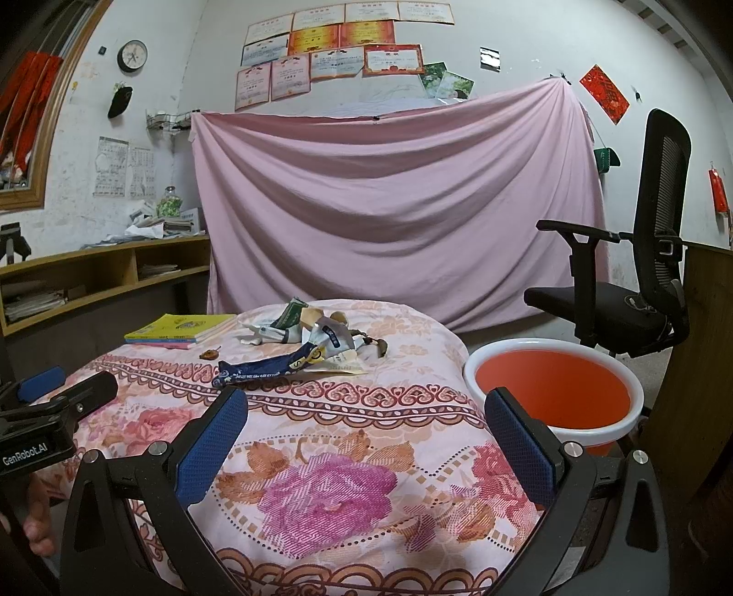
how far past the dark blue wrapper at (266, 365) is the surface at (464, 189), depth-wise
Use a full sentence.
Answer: Along the optical axis, the surface at (464, 189) is offset behind the dark blue wrapper at (266, 365) by 74.2 centimeters.
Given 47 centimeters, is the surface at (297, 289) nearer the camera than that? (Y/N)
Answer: N
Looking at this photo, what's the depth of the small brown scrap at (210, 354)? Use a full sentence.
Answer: The camera sees the small brown scrap at (210, 354) at a depth of 32.9 centimeters.
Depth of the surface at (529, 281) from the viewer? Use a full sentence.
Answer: From where the picture was taken, the surface at (529, 281) is about 107.1 centimeters away.
